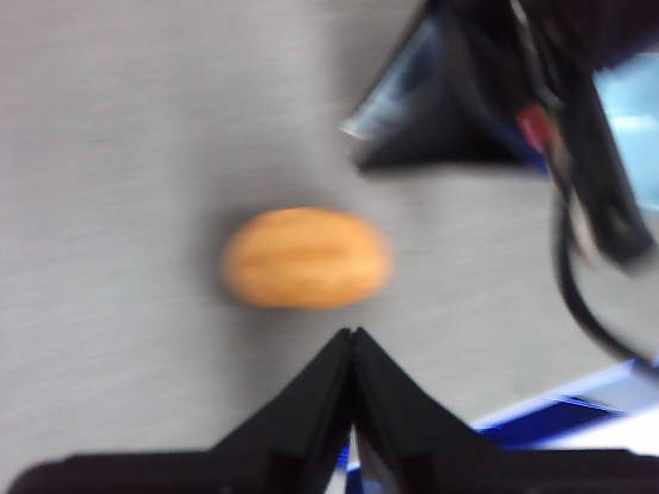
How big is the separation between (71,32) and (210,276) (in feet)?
0.726

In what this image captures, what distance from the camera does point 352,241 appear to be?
305mm

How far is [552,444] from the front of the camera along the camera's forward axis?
32.8 centimetres

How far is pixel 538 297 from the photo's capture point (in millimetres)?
355

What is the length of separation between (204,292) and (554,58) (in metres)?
0.253

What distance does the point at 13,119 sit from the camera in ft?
1.283

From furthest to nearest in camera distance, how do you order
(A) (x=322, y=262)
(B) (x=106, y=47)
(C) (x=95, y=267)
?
(B) (x=106, y=47), (C) (x=95, y=267), (A) (x=322, y=262)

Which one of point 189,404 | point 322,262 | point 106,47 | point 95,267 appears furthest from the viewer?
point 106,47

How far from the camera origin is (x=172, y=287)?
0.357 m

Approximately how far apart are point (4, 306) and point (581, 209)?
0.343 metres

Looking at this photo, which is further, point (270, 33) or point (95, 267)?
point (270, 33)

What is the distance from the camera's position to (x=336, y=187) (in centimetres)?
37.9

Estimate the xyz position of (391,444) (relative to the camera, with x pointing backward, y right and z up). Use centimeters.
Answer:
(-8.0, 0.9, -2.9)

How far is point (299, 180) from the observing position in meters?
0.380

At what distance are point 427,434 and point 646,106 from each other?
406 millimetres

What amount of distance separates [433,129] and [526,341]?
185 mm

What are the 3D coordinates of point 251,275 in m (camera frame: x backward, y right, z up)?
(-0.315, -0.045, -0.017)

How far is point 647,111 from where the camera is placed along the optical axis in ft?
1.287

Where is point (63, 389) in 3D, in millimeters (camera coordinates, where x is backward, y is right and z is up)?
(-339, -162, -87)

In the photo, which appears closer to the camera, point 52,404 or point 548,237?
point 52,404

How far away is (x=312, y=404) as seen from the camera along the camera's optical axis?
9.2 cm

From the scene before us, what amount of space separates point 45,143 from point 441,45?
11.69 inches
